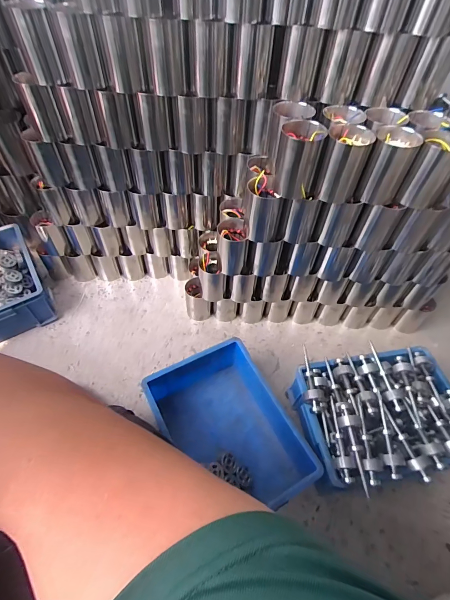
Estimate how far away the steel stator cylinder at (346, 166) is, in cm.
70.0
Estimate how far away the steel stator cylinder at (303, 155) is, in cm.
69.9
